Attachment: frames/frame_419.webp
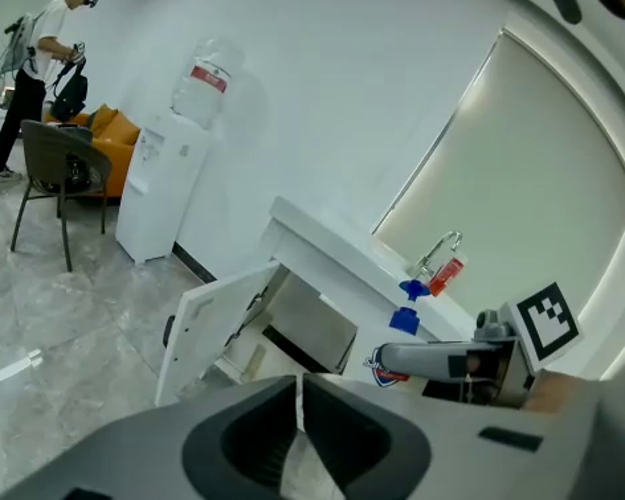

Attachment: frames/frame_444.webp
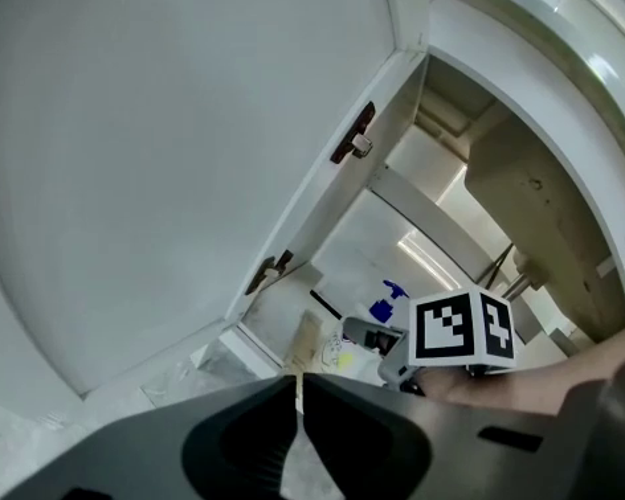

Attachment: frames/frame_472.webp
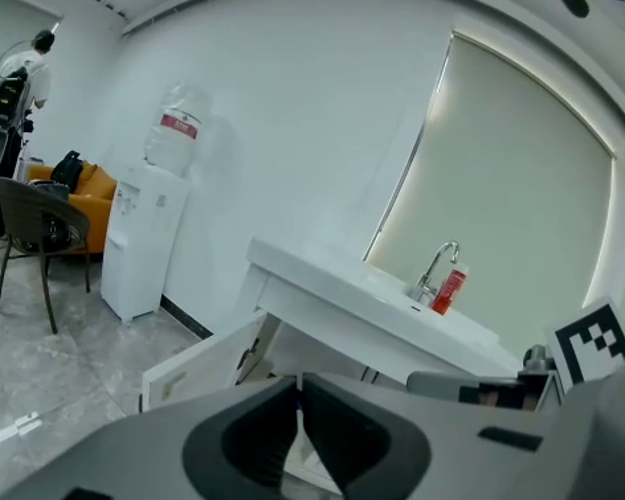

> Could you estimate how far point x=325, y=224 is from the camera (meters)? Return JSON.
{"result_m": 0.926}
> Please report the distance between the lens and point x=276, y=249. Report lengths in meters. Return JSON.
{"result_m": 0.377}
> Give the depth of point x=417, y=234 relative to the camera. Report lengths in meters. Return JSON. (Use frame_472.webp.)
{"result_m": 0.968}
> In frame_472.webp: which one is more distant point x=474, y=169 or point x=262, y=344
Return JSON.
{"result": "point x=474, y=169"}
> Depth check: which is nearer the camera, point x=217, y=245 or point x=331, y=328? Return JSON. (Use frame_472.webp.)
{"result": "point x=331, y=328"}
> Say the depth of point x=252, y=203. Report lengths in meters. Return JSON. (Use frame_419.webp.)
{"result_m": 1.059}
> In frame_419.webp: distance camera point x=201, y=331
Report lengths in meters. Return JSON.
{"result_m": 0.334}
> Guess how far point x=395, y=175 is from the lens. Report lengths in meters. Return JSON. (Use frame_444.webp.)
{"result_m": 0.570}
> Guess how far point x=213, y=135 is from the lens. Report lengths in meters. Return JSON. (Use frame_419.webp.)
{"result_m": 1.057}
